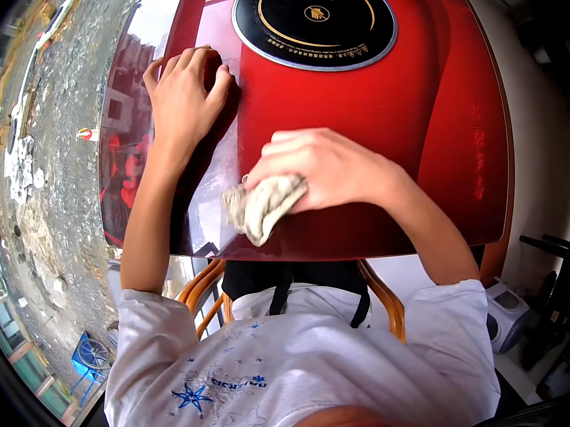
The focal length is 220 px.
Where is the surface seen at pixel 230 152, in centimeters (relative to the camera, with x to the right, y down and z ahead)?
(-7.2, -8.0, 27.5)

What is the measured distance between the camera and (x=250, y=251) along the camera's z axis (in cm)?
53.1

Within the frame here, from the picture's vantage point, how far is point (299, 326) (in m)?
0.339

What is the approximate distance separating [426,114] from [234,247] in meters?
0.485

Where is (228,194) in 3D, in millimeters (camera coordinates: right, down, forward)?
(-66, -21, 249)

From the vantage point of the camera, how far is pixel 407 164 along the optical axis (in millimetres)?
271

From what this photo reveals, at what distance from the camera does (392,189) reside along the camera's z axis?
0.214 m

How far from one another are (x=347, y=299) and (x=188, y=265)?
2.310 ft

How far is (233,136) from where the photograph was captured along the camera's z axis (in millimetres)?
273

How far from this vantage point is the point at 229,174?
0.918ft

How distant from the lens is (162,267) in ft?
0.940

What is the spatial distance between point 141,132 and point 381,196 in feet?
1.140

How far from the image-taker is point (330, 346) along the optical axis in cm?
27.9

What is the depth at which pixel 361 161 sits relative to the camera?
0.207 metres

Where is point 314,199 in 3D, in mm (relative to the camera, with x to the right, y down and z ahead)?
(31, -15, 231)
